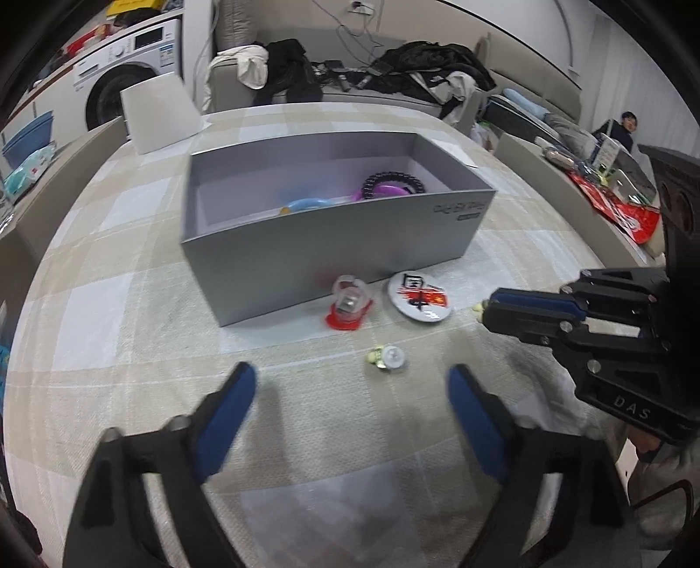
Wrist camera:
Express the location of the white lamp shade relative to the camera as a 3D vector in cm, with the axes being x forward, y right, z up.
(24.0, -27.5, 26.7)
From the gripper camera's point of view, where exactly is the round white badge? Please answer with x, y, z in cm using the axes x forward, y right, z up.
(15.8, 4.1, 0.0)
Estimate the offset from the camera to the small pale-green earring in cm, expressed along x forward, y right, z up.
(13.0, 1.8, -3.0)
